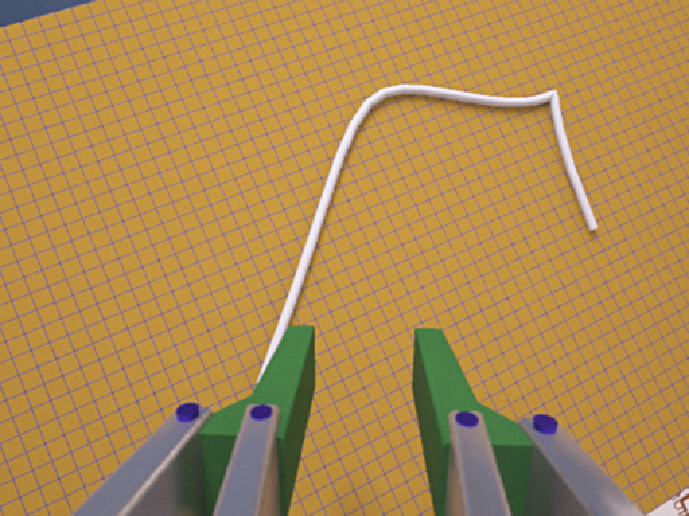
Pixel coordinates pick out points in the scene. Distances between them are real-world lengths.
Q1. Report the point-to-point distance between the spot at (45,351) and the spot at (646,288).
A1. 31.9 cm

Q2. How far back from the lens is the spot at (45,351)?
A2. 20.5 cm

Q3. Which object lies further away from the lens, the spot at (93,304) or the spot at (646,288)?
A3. the spot at (646,288)

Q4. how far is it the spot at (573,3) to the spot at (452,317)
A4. 21.5 cm

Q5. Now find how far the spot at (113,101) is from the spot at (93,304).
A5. 10.4 cm

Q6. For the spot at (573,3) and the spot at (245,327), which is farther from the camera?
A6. the spot at (573,3)

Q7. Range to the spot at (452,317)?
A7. 23.6 cm

